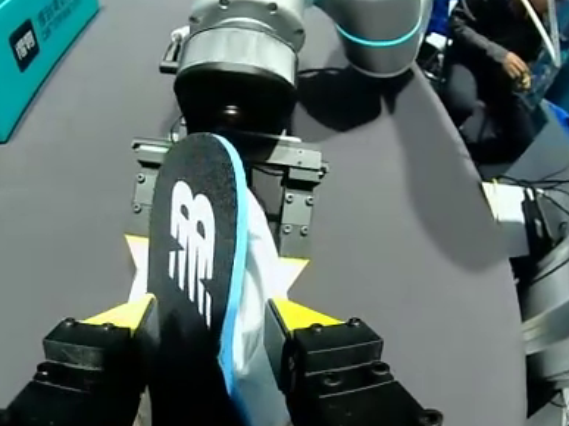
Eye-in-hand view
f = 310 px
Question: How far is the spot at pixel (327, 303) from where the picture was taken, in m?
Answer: 0.248

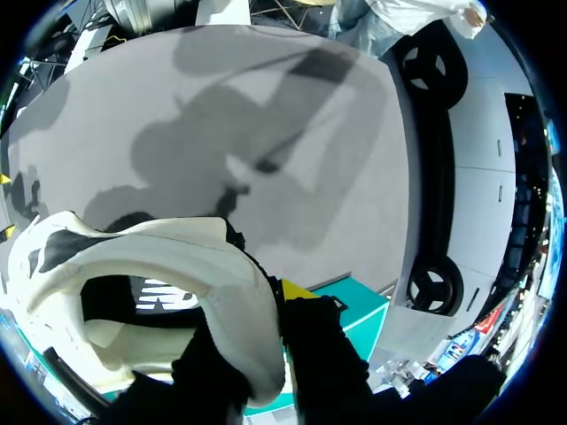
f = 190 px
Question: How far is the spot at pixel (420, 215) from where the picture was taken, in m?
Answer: 1.760

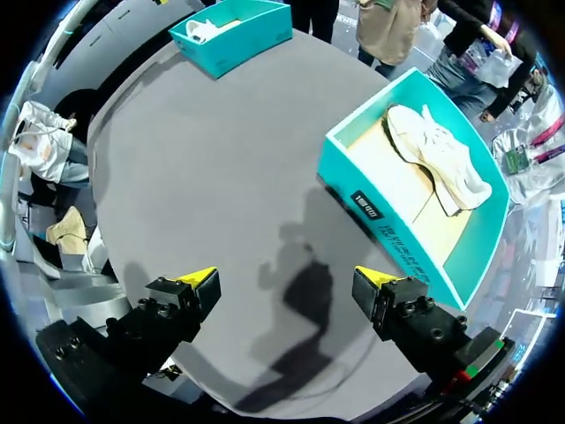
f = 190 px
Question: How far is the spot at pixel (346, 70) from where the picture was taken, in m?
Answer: 0.407

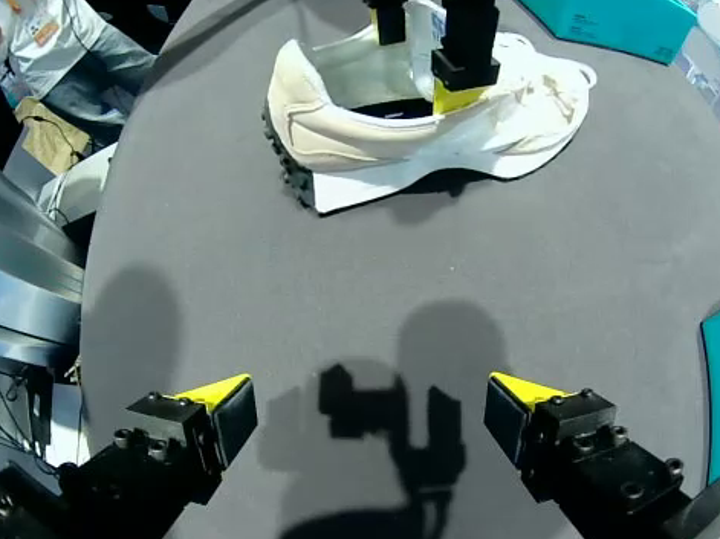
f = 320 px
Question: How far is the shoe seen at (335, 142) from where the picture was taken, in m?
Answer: 0.194

